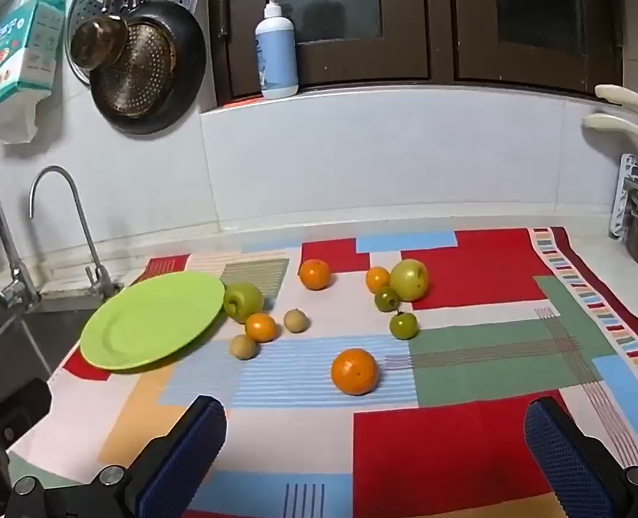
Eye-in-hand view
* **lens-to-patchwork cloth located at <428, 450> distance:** 23.9 cm
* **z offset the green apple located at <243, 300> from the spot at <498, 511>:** 23.4 cm
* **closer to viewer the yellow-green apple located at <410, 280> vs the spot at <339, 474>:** The spot at <339, 474>
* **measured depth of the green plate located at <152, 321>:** 45.2 cm
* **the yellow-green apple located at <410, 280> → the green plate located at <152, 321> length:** 34.1 cm
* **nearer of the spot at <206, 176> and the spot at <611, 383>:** The spot at <611, 383>
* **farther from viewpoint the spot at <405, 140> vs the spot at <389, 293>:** The spot at <405, 140>
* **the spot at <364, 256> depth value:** 54.1 cm
